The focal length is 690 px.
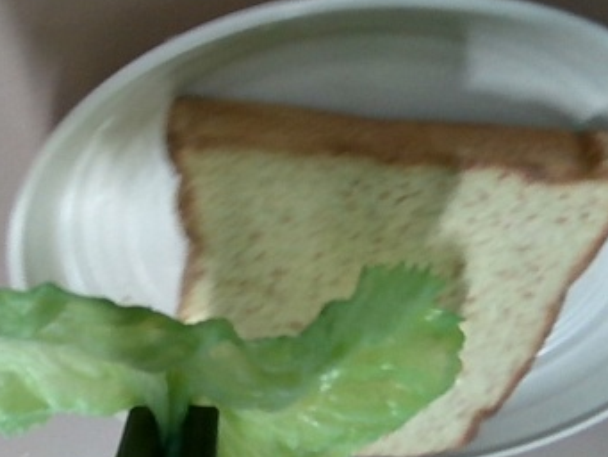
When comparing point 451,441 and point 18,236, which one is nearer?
point 18,236

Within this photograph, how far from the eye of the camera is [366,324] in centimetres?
15.2

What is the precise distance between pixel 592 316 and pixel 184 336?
0.446 ft

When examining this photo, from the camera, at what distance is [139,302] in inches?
8.64

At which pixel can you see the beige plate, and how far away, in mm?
(95,197), 192 mm

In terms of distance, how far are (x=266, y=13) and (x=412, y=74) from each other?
0.127 feet

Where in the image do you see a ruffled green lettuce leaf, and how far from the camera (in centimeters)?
(59, 357), 13.9 centimeters

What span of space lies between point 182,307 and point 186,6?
85 mm

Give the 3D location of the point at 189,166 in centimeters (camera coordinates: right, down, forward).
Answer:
(-2.8, -1.5, 16.6)

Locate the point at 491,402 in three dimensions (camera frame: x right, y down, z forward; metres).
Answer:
(0.061, 0.058, 0.241)

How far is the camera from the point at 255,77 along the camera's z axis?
0.536ft

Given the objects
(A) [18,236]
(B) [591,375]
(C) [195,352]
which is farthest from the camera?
(B) [591,375]

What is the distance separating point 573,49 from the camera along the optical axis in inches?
6.26

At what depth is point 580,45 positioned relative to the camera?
159 mm

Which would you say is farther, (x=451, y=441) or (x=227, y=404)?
(x=451, y=441)

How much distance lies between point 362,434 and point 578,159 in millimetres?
84

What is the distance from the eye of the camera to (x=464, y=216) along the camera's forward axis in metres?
0.182

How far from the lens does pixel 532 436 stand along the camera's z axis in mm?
263

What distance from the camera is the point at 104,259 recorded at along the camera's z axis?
0.675ft
